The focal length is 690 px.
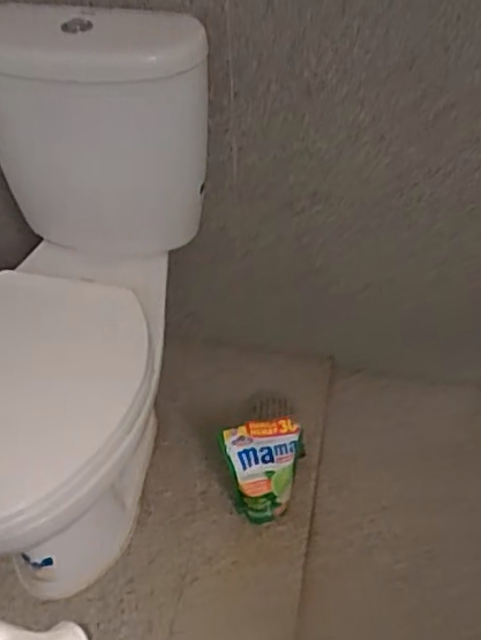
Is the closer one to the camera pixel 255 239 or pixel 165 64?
pixel 165 64

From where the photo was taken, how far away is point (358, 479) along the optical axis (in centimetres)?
137.6

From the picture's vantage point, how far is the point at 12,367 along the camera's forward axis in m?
1.063

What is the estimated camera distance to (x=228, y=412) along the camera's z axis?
4.769 ft

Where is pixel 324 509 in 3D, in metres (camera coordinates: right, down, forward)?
(0.160, 0.359, 1.323)

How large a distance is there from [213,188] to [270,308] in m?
0.308

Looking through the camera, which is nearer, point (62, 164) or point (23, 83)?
point (23, 83)

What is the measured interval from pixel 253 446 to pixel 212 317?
43.0 centimetres

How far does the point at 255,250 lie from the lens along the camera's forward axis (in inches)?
55.93

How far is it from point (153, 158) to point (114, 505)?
0.624 m

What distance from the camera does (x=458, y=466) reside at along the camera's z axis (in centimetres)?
140.5

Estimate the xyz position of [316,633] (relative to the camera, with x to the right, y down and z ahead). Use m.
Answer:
(0.126, 0.522, 1.163)

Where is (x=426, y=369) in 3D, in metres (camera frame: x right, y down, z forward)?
(0.417, 0.111, 1.564)

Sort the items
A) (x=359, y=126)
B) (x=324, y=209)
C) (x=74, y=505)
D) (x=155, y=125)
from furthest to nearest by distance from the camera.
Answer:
(x=324, y=209), (x=359, y=126), (x=155, y=125), (x=74, y=505)

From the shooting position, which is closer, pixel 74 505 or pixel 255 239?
pixel 74 505

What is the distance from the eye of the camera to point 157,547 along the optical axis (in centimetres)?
127.0

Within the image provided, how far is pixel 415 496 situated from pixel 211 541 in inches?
15.92

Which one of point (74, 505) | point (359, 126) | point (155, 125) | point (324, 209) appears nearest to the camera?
point (74, 505)

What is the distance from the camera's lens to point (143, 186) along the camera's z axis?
3.814 feet

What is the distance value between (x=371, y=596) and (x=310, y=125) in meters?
0.821

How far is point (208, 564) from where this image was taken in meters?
1.236

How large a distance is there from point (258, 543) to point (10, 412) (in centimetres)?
53.1

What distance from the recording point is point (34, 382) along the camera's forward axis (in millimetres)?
1040
